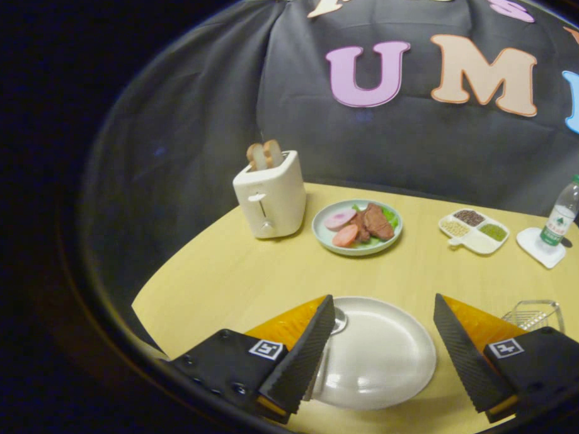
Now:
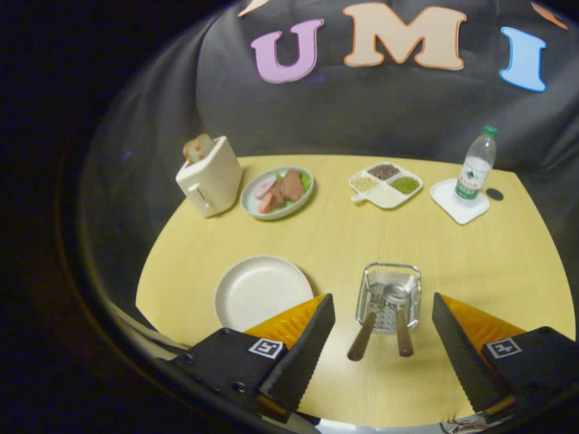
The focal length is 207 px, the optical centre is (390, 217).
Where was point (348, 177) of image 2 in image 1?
[436, 220]
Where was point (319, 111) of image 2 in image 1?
[399, 147]
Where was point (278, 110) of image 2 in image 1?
[352, 138]
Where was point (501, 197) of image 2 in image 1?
[570, 244]
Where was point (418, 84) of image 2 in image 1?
[495, 128]
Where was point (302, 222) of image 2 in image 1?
[392, 262]
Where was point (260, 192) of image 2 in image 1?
[335, 223]
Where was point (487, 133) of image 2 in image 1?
[576, 181]
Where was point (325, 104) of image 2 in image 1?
[406, 141]
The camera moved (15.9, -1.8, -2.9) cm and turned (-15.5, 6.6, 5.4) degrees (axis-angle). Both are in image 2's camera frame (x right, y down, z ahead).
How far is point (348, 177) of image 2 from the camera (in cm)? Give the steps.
In image 1: (436, 220)
Lens distortion: too large to triangulate
Depth: about 54.8 cm
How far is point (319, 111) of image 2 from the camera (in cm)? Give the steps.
In image 1: (399, 147)
Lens distortion: too large to triangulate
Depth: about 56.1 cm
